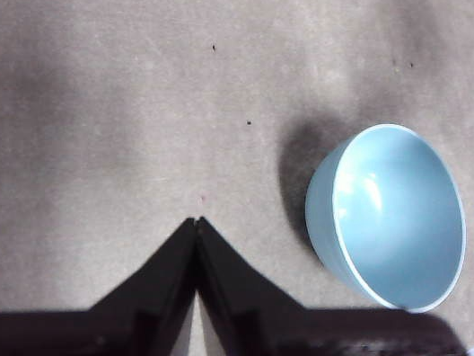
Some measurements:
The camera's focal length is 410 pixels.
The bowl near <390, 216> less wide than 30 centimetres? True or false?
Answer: true
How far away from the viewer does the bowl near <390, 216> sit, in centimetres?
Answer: 31.7 centimetres
